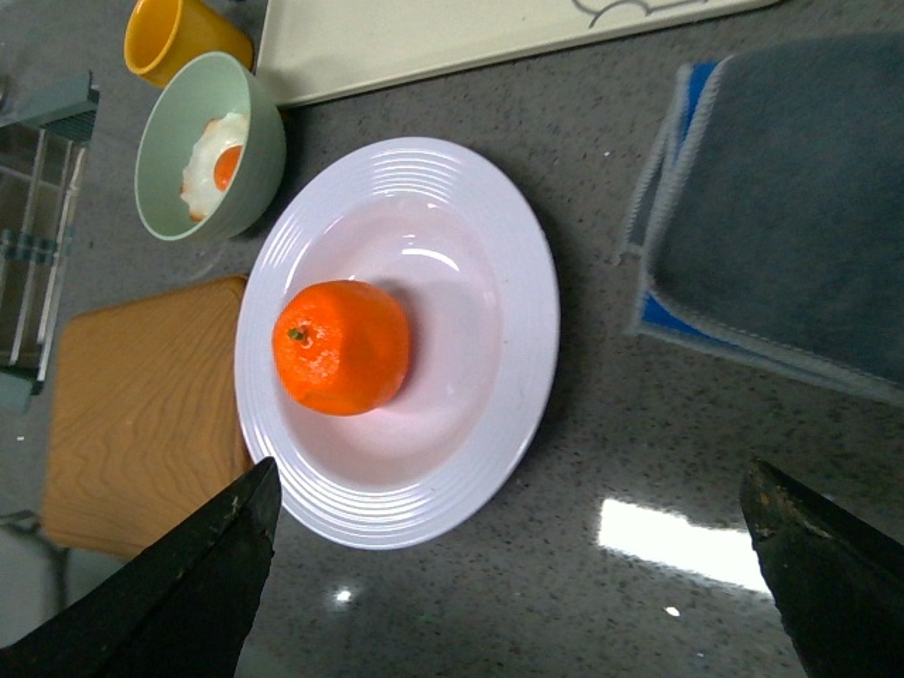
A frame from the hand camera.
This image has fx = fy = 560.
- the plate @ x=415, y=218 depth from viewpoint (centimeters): 32
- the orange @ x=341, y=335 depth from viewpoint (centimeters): 28
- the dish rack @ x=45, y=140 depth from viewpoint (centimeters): 71
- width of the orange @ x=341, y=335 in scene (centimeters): 7
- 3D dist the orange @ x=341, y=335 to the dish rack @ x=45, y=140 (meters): 0.68
